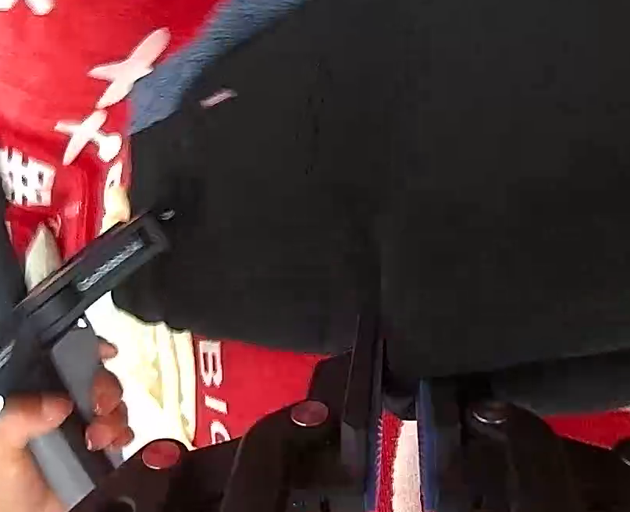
**Compute the depth of the spot at pixel (475,150) in camera coordinates. Use centimetres. Leave out the unit.**
12.3

**Check whether the distance from the camera to the spot at pixel (574,120) is below 7 centimeters. (yes/no)**
no

**Is the separation between the spot at pixel (218,421) and the camera under 20 centimeters? (yes/no)**
no

